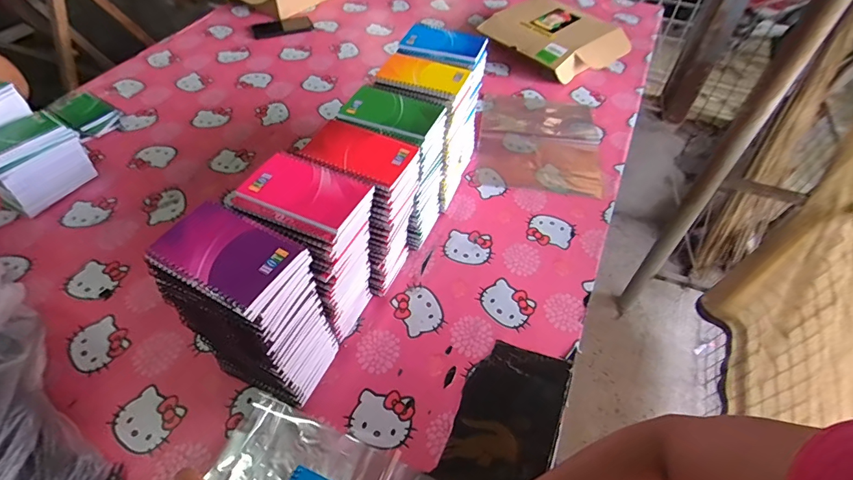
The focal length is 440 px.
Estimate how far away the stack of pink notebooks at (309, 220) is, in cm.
58.5
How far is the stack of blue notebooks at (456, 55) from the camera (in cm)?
82.7
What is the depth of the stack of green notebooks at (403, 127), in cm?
70.8
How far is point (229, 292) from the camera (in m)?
0.475
